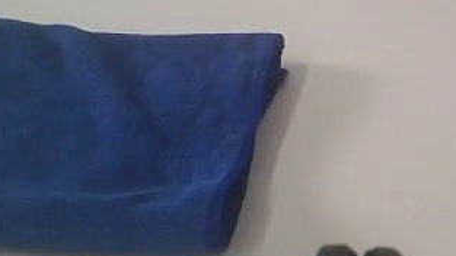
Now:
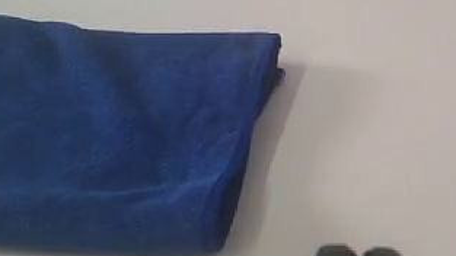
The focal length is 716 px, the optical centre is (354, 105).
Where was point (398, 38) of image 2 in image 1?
[401, 38]
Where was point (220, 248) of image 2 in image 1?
[224, 249]
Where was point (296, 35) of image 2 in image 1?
[297, 36]
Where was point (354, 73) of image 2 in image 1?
[357, 73]
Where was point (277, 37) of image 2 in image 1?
[280, 37]
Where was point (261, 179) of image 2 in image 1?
[265, 180]
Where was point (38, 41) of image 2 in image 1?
[42, 44]
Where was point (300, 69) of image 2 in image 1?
[303, 69]
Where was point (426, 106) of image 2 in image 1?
[429, 106]
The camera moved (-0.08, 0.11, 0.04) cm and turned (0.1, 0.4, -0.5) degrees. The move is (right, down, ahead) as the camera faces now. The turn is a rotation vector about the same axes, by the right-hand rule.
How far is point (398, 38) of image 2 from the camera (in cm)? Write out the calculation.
Same point in image 1: (401, 38)
Lens distortion: small
Without the rotation = (401, 38) rotated by (-0.1, -0.4, 0.5) degrees = (397, 40)
Shift in y = 40 − 38 = 2 px, too small to triangulate
Depth ≈ 48.5 cm
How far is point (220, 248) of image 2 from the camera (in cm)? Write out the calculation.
Same point in image 1: (224, 249)
Lens distortion: small
Without the rotation = (224, 249) rotated by (-0.1, -0.4, 0.5) degrees = (218, 249)
Shift in x = 218 − 220 = -2 px, too small to triangulate
Depth ≈ 32.7 cm
